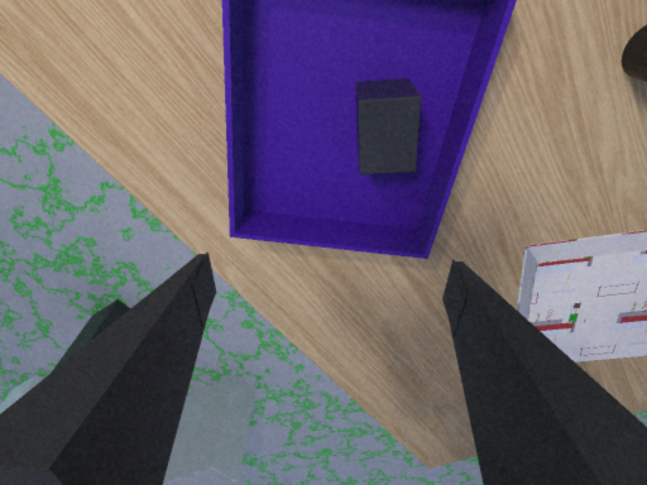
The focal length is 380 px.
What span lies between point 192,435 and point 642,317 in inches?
61.29

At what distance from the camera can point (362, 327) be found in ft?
1.314

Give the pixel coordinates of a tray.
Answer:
(315, 121)

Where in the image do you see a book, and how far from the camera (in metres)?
(588,294), 0.331 metres

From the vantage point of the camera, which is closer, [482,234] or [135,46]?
[135,46]

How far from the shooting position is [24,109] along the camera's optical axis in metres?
0.995

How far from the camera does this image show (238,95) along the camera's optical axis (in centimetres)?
25.0

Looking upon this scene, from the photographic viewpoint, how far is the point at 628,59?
0.242 metres

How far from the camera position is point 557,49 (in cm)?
24.7

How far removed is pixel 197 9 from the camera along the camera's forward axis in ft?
0.787

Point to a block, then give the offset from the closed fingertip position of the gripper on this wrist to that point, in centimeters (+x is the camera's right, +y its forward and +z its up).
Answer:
(387, 125), offset (3.6, 10.2, 8.1)

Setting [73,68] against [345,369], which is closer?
[73,68]

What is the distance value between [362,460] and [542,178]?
2082 millimetres

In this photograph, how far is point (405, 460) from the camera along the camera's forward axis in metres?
1.989

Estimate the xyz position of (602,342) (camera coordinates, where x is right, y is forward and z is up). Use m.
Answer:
(0.267, 0.365, -0.096)

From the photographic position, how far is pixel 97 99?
274 millimetres

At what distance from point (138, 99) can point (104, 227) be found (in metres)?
1.087

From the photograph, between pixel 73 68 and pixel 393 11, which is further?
pixel 73 68

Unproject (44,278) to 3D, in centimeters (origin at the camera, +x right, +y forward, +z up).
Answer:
(-97.4, 133.4, -12.6)

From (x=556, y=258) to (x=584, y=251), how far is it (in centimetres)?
2.4
